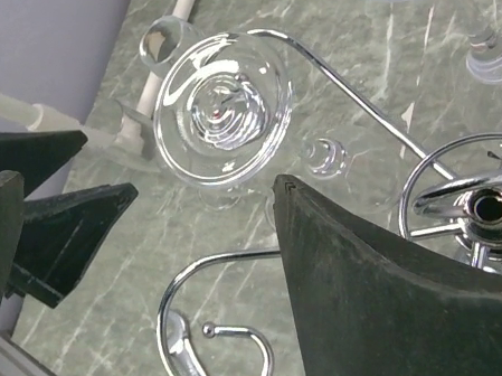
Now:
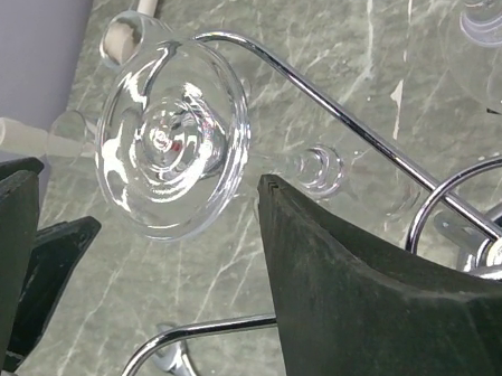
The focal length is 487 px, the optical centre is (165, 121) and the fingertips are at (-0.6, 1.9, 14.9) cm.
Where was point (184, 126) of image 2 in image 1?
[234, 101]
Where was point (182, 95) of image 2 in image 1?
[235, 76]
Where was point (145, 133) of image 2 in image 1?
[200, 104]
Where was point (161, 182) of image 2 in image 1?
[212, 143]
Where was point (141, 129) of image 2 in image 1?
[196, 100]
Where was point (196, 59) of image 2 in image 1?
[250, 47]
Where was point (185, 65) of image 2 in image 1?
[240, 51]
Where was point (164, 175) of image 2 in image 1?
[214, 138]
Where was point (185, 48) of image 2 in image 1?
[241, 38]
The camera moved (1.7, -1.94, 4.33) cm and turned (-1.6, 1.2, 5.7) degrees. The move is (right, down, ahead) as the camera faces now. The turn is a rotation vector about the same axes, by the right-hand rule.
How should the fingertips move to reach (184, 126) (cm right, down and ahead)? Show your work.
In image 1: (234, 101)
Lens distortion: small
Corrected for the turn = (234, 101) rotated by (1.6, -1.2, -5.7) degrees = (221, 81)
Disparity in y = 81 - 126 = -45 px
Pixels from centre = 81 - 121 = -40 px
Depth = (focal length · move down - pixels from centre · move ahead) / disparity = (487 · (-1.94) - (-40) · 4.33) / (-45) = (-944.78 - (-173.2)) / (-45) = -771.58 / (-45) = 17.1 cm
Right of the camera = (x - centre x) · depth / focal length = (184 - 165) · 17.1 / 487 = 0.7 cm
Down from the camera = (y - centre y) · depth / focal length = (126 - 121) · 17.1 / 487 = 0.2 cm
Offset = (right, down, depth) - fingertips = (0.7, 0.2, 17.1) - (-0.6, 1.9, 14.9) = (1.3, -1.7, 2.2) cm
Between the fingers? no
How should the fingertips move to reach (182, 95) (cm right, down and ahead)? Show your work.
In image 1: (235, 76)
Lens distortion: small
Corrected for the turn = (235, 76) rotated by (1.6, -1.2, -5.7) degrees = (219, 56)
Disparity in y = 56 - 95 = -39 px
Pixels from centre = 56 - 121 = -65 px
Depth = (focal length · move down - pixels from centre · move ahead) / disparity = (487 · (-1.94) - (-65) · 4.33) / (-39) = (-944.78 - (-281.45)) / (-39) = -663.33 / (-39) = 17.0 cm
Right of the camera = (x - centre x) · depth / focal length = (182 - 165) · 17.0 / 487 = 0.6 cm
Down from the camera = (y - centre y) · depth / focal length = (95 - 121) · 17.0 / 487 = -0.9 cm
Offset = (right, down, depth) - fingertips = (0.6, -0.9, 17.0) - (-0.6, 1.9, 14.9) = (1.2, -2.8, 2.1) cm
Between the fingers? no
